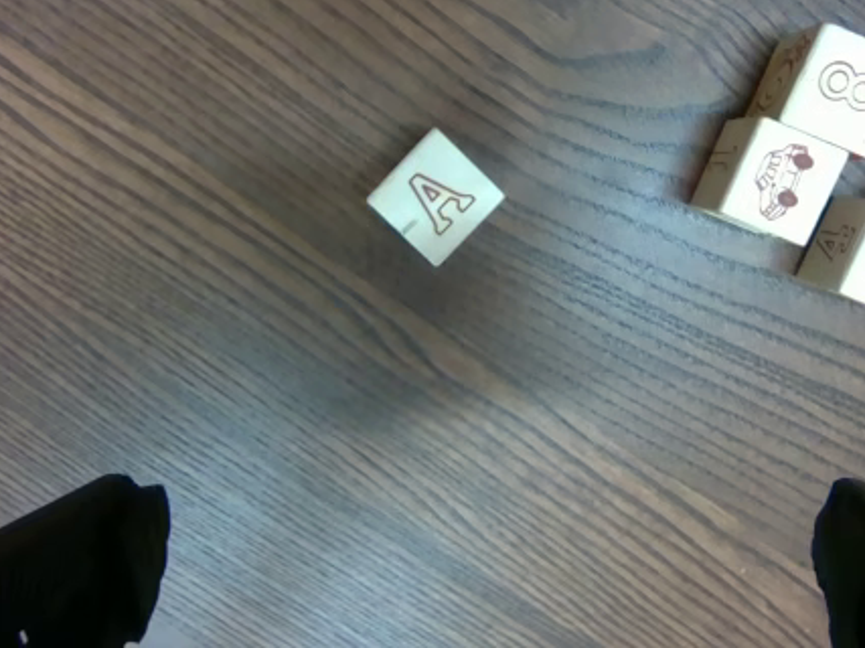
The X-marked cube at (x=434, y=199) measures 0.029 m across.
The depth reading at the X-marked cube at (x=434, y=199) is 0.194 m.
